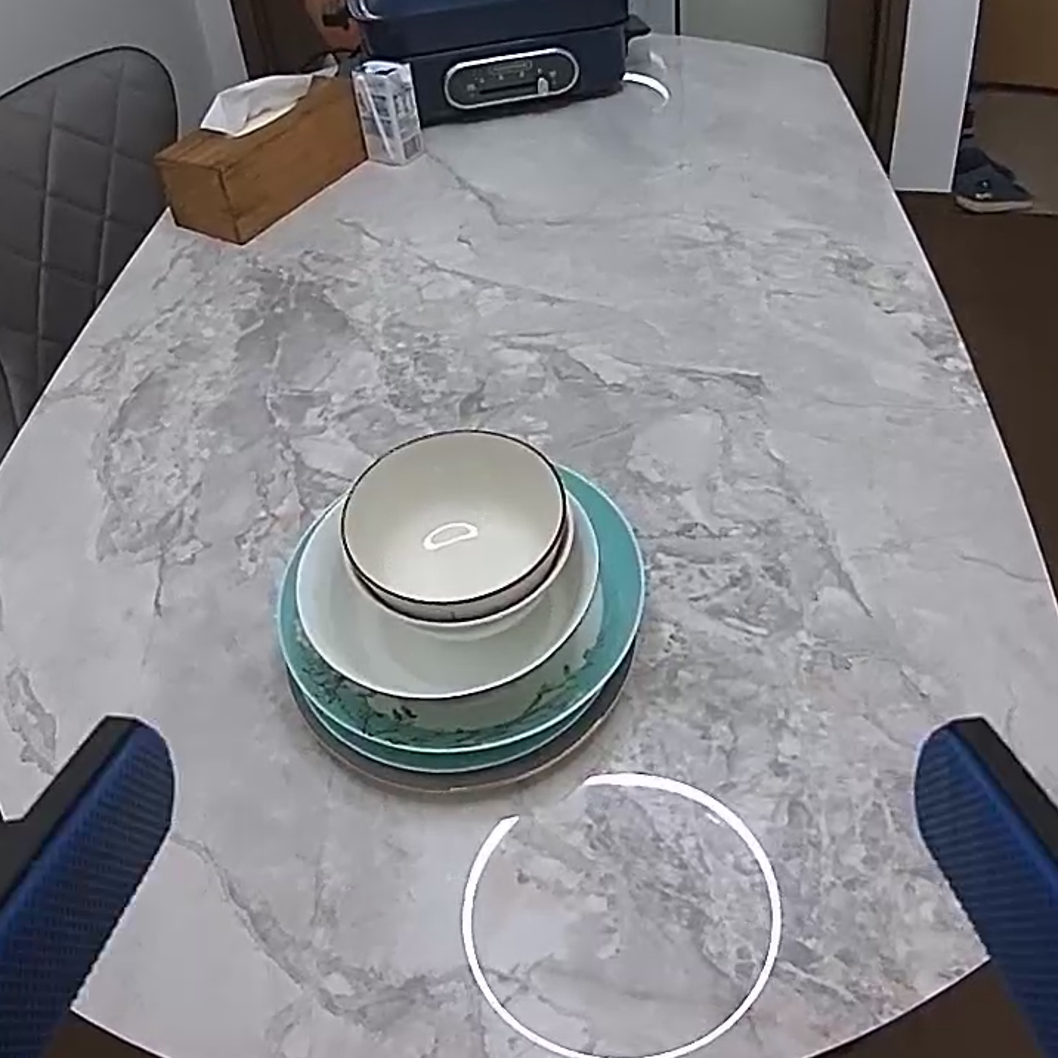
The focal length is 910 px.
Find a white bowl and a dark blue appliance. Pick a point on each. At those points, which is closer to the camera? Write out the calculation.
White bowl: at (460, 525), depth ~ 45.7 cm
Dark blue appliance: at (501, 24), depth ~ 92.1 cm
Comparison: 45.7 < 92.1
Closer: white bowl
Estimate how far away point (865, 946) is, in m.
0.38
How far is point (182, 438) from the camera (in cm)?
67.4
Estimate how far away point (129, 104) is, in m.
1.09
